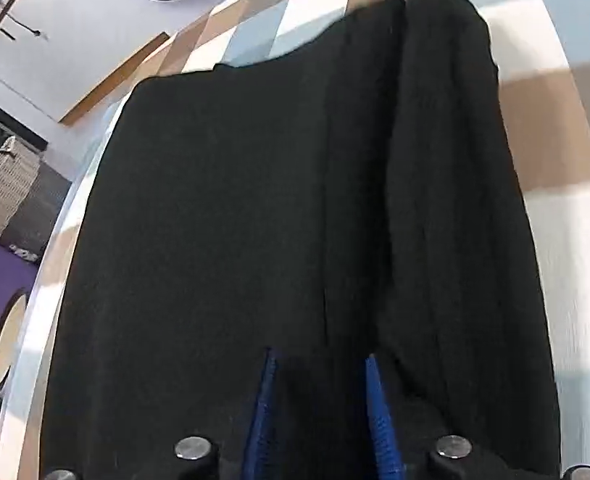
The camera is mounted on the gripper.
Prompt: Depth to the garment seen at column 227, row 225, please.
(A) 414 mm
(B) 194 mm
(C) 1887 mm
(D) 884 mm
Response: B

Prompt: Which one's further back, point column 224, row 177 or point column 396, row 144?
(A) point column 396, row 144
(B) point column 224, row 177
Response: B

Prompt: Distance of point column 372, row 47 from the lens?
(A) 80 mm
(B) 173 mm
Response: B

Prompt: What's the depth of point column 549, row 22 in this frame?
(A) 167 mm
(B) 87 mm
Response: A

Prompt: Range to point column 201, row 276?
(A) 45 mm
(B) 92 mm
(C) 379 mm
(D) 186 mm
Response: D

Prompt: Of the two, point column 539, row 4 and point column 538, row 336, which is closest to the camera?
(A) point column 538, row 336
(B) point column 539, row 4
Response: A

